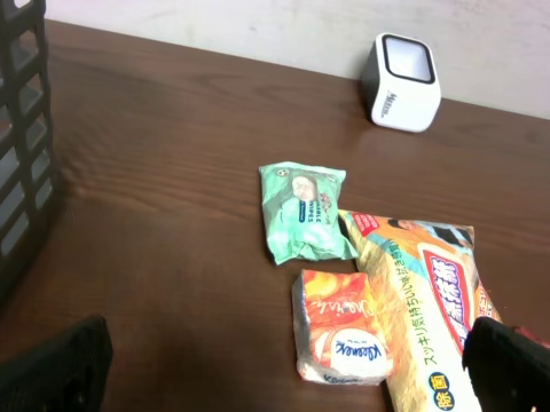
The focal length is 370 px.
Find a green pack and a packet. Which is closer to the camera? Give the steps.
Green pack: pixel (301, 188), depth ~ 31.7 cm
Packet: pixel (416, 255), depth ~ 26.3 cm
Compare the depths: 26.3 < 31.7
Closer to the camera: packet
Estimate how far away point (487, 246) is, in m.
0.375
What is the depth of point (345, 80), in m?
0.590
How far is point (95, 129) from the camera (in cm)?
35.9
